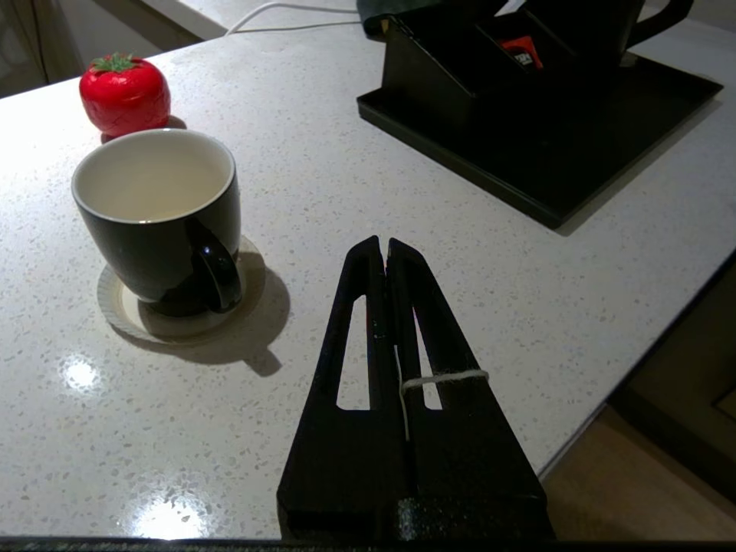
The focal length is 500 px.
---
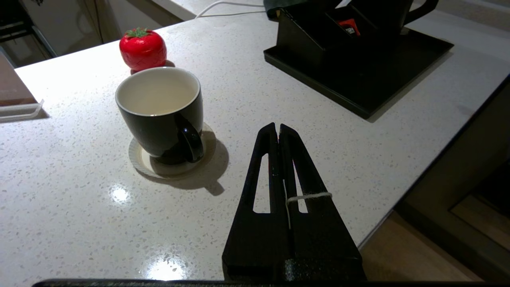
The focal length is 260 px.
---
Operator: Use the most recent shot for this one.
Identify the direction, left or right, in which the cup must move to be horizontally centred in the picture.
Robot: right
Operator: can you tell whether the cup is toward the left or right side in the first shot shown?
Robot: left
